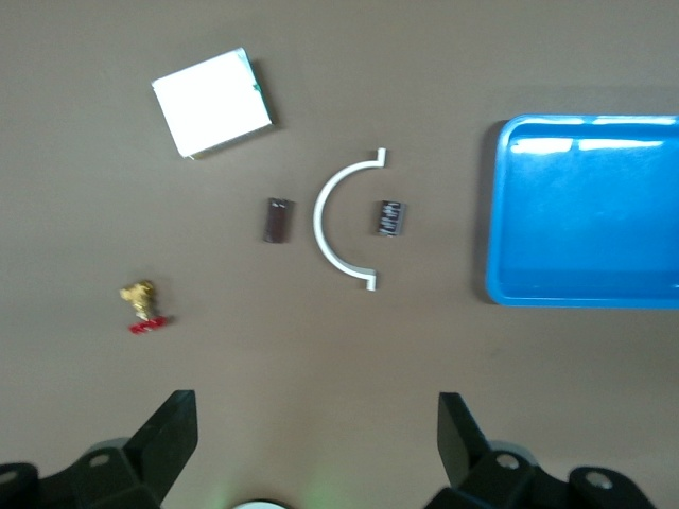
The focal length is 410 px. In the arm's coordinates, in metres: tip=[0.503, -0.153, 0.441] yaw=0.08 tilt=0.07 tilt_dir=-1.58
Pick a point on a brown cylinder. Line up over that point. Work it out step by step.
Brown cylinder: at (278, 220)
Spot straight below the gripper: (338, 252)
Offset right in the image ≈ -0.082 m
Offset up in the image ≈ 0.052 m
Image right, in the arm's axes = (cos(yaw), sin(yaw)) = (cos(0.08), sin(0.08)) = (0.997, 0.080)
Image up, in the arm's axes = (-sin(yaw), cos(yaw)) = (-0.080, 0.997)
Move = offset right × image right + offset up × image up = -0.082 × (0.997, 0.080) + 0.052 × (-0.080, 0.997) = (-0.086, 0.045) m
Goal = tip + move = (0.503, -0.153) + (-0.086, 0.045) = (0.417, -0.108) m
Distance to move = √((-0.086)² + 0.045²) = 0.097 m
Lined up before the move (within 0.02 m)? 0.097 ≥ 0.02, so no
